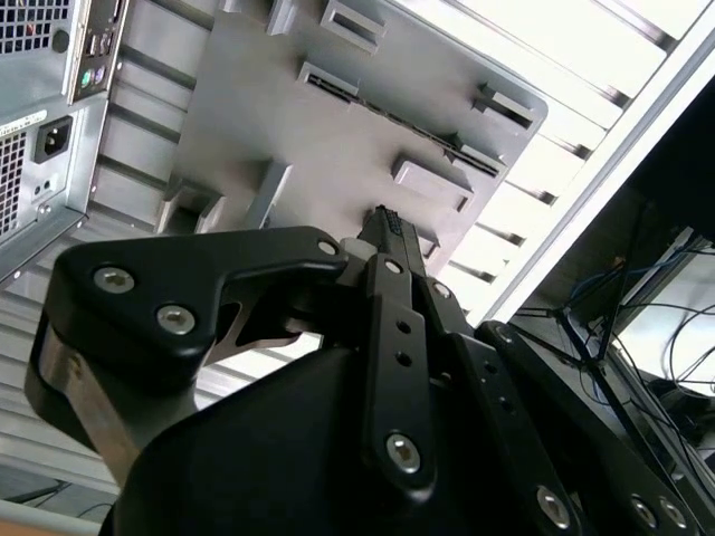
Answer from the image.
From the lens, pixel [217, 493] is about 5.6cm away.
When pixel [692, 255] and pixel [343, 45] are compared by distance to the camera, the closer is pixel [343, 45].
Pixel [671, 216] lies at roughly 105.2cm from the camera.
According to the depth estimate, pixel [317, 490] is 6.3cm from the camera.
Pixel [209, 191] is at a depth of 32.3cm.
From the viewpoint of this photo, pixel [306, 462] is 6.6cm away.
